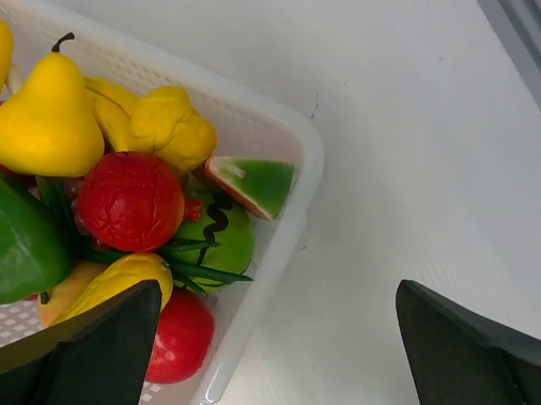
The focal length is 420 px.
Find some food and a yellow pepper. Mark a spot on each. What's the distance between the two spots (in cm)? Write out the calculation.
Food: at (259, 183), depth ≈ 25.8 cm
Yellow pepper: at (171, 130), depth ≈ 28.3 cm
Gap across the image ≈ 7.2 cm
Depth gap = 28.3 − 25.8 = 2.5 cm
Total distance = √(gap across the image² + depth gap²) = √(7.2² + 2.5²) = 7.6 cm
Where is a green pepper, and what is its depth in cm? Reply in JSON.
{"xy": [6, 252], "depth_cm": 27.0}
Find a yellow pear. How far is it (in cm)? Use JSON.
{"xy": [43, 133], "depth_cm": 28.3}
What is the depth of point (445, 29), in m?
0.38
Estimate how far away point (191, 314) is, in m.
0.33
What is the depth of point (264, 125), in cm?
29.8
